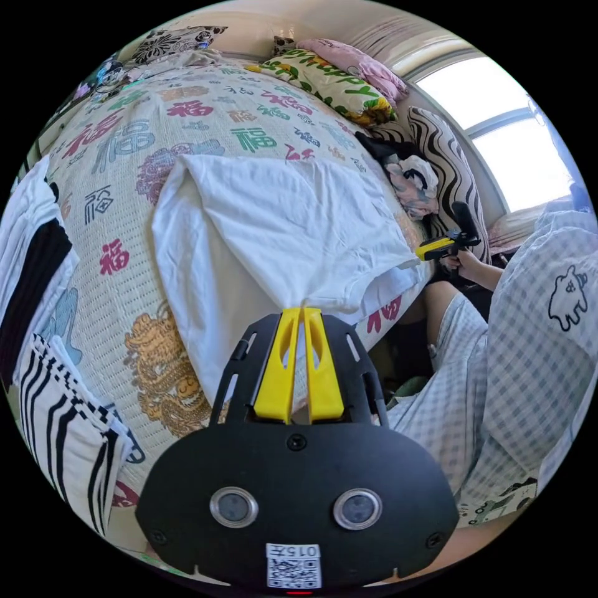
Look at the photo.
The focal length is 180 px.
Prompt: How far into the scene is pixel (195,223), counting from the camera?
Response: approximately 22.6 cm

Prompt: Depth estimate for pixel (210,369), please.
Response: approximately 20.2 cm

Prompt: Judging from the image, how far is pixel (197,232) from pixel (195,223)?
Response: approximately 1.7 cm

Prompt: Given 18 cm, is pixel (333,363) nearer the camera than that?
Response: yes

Prompt: How far into the scene is pixel (195,384), counting from the camera?
Response: approximately 19.3 cm

Prompt: Please give distance of pixel (351,230) from pixel (195,384).
Response: approximately 41.5 cm

Prompt: For pixel (351,230) and pixel (182,299), how much farther from the camera is the first?
Response: approximately 16.7 cm

